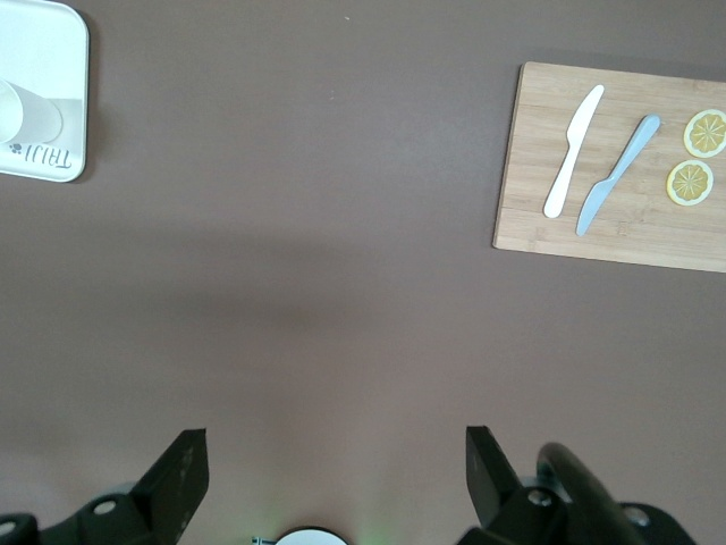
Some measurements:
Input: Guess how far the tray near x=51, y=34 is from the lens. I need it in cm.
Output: The depth is 55.6 centimetres.
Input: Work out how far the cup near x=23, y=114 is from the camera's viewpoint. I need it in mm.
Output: 511 millimetres from the camera.
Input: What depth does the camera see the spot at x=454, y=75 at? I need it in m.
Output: Roughly 0.566 metres.
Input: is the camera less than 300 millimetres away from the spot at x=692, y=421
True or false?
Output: False
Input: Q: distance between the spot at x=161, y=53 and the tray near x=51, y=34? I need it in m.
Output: Just about 0.138 metres.
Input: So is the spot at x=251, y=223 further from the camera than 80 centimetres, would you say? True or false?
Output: False
